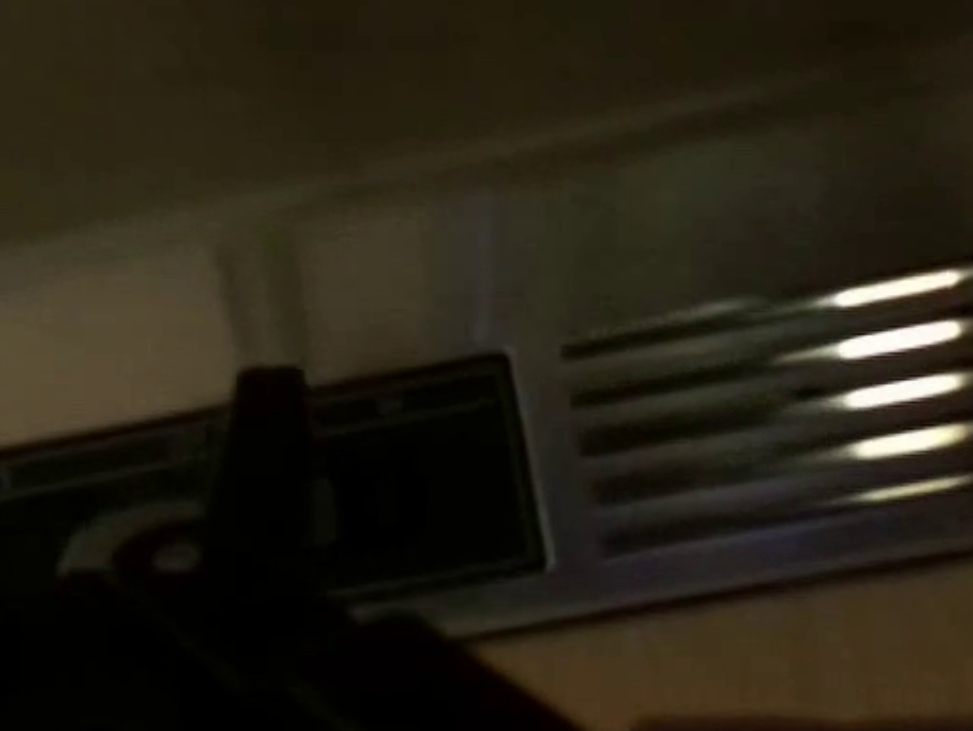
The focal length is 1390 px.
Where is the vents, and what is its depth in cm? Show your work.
Pixel: (894, 394)
Endpoints: (881, 278), (924, 510)
Apparent span = sqrt((924 - 881)^2 + (510 - 278)^2) = 236 px
Real span ≈ 3.0 cm
Distance = focal length * real span / apparent span = 1390 * 3.0 / 236 = 17.7 cm
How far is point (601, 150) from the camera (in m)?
0.185
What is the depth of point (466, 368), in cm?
18.7
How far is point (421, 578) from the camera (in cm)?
18.7
